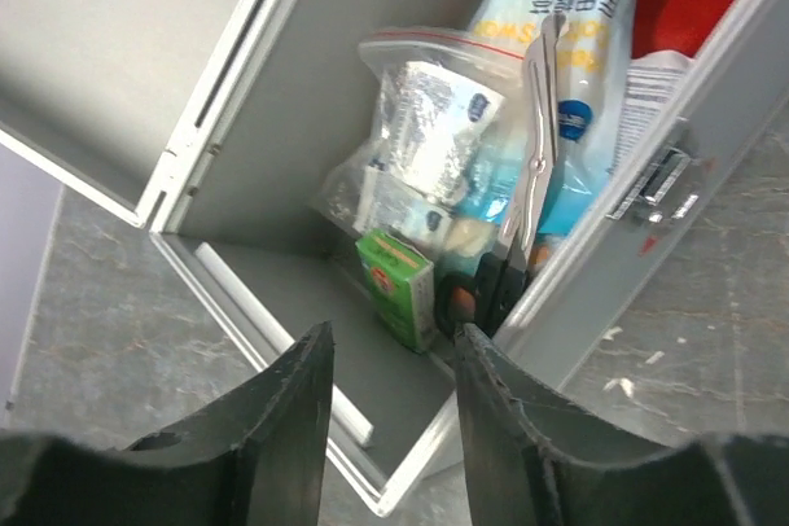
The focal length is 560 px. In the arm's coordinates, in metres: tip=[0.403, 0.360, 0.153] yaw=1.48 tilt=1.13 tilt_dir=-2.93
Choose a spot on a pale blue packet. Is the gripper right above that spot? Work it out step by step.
Pale blue packet: pixel (594, 49)
Spot straight below the gripper: (548, 345)
Error right in the image ≈ 0.040 m
Error up in the image ≈ 0.111 m
Image right, in the arm's axes = (cos(yaw), sin(yaw)) = (cos(1.48), sin(1.48)) = (0.091, 0.996)
Image up, in the arm's axes = (-sin(yaw), cos(yaw)) = (-0.996, 0.091)
Move = error right · image right + error up · image up = 0.040 · (0.091, 0.996) + 0.111 · (-0.996, 0.091) = (-0.107, 0.050) m
New position = tip + move = (0.403, 0.360) + (-0.107, 0.050) = (0.296, 0.410) m
Length of the move = √((-0.107)² + 0.050²) = 0.118 m
Lined up (within 0.02 m)? 0.118 ≥ 0.02, so no
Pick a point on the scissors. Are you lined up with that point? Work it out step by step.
Scissors: pixel (476, 298)
Spot straight below the gripper: (548, 345)
Error right in the image ≈ -0.021 m
Error up in the image ≈ 0.020 m
Image right, in the arm's axes = (cos(yaw), sin(yaw)) = (cos(1.48), sin(1.48)) = (0.091, 0.996)
Image up, in the arm's axes = (-sin(yaw), cos(yaw)) = (-0.996, 0.091)
Move = error right · image right + error up · image up = -0.021 · (0.091, 0.996) + 0.020 · (-0.996, 0.091) = (-0.022, -0.019) m
New position = tip + move = (0.403, 0.360) + (-0.022, -0.019) = (0.381, 0.341) m
Length of the move = √((-0.022)² + (-0.019)²) = 0.029 m
Lined up (within 0.02 m)? 0.029 ≥ 0.02, so no
